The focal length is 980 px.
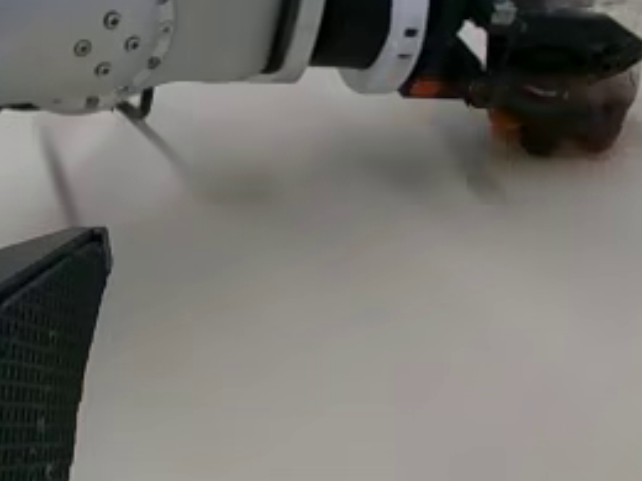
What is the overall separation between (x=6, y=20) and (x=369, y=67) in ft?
0.431

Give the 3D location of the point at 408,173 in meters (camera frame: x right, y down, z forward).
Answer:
(0.036, -0.028, 0.399)

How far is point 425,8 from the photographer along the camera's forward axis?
33.4cm

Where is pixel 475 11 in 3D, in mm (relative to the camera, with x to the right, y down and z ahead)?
(57, -84, 352)

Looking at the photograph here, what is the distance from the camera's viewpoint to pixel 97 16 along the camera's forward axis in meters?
0.289

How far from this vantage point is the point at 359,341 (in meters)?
0.332

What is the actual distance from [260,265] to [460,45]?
0.364 ft

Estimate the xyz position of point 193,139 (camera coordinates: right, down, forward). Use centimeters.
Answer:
(-5.3, -4.3, 41.1)

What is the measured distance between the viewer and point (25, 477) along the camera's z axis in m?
0.080

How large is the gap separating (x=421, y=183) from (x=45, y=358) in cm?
31.9

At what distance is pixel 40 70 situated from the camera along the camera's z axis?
0.292 m

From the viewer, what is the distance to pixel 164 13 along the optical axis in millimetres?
302

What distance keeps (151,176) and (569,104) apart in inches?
6.69

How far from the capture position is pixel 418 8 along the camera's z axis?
332mm

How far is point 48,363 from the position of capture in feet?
0.282

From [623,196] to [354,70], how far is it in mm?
124

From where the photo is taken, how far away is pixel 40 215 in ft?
1.226
